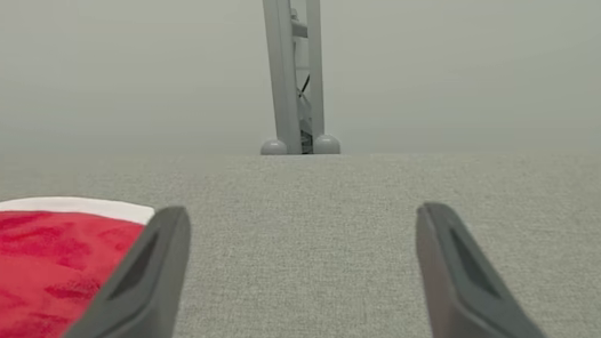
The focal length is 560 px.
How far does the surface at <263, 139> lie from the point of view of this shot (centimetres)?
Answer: roughly 82.3cm
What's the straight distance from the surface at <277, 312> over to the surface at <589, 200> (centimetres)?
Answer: roughly 26.2cm
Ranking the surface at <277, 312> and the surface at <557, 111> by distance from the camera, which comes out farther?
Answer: the surface at <557, 111>
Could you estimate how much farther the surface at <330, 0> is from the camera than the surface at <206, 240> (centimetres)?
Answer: roughly 33.7cm
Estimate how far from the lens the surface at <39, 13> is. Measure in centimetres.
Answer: roughly 74.0cm
